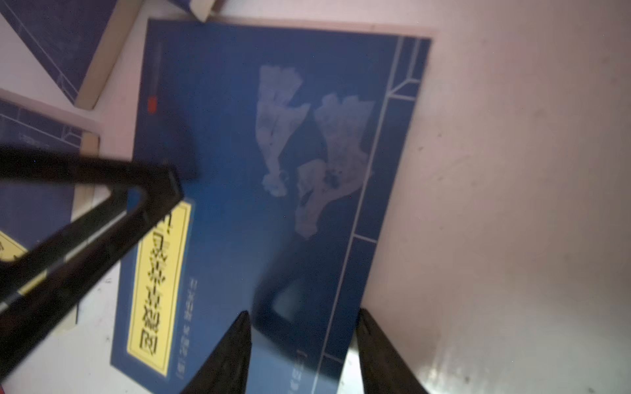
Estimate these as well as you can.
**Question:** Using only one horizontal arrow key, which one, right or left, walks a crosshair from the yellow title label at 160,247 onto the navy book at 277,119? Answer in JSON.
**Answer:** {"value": "right"}

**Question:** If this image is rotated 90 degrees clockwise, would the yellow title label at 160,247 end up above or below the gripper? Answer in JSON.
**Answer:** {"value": "above"}

